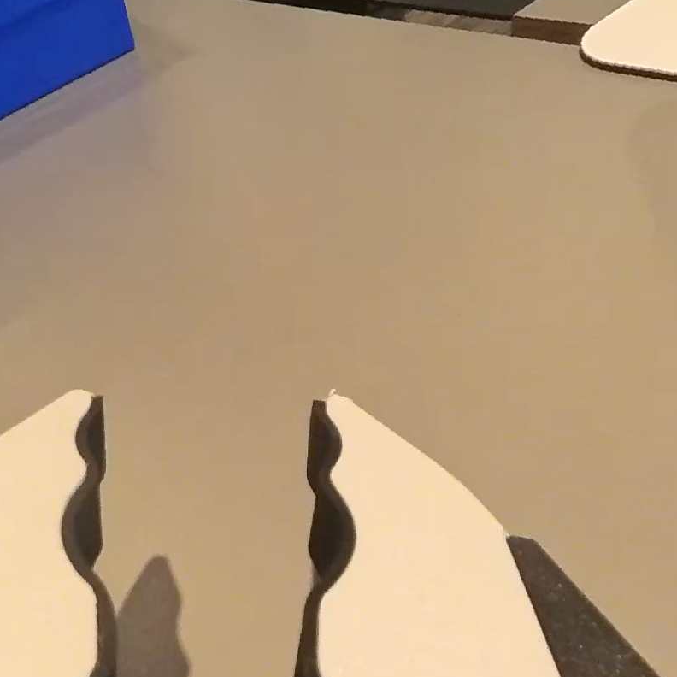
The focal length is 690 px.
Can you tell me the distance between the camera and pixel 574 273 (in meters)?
0.262

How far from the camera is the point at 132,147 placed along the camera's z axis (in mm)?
413

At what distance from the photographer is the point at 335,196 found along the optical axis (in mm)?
329

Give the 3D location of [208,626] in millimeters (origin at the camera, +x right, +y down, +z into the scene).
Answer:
(-36, 80, 176)

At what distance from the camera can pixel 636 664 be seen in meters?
0.076

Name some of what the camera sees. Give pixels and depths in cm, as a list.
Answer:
- bare grey table (403,262): 28.4 cm

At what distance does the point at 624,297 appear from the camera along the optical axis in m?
0.251

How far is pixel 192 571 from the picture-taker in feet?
0.624

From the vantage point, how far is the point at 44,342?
286mm

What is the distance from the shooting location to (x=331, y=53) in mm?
448
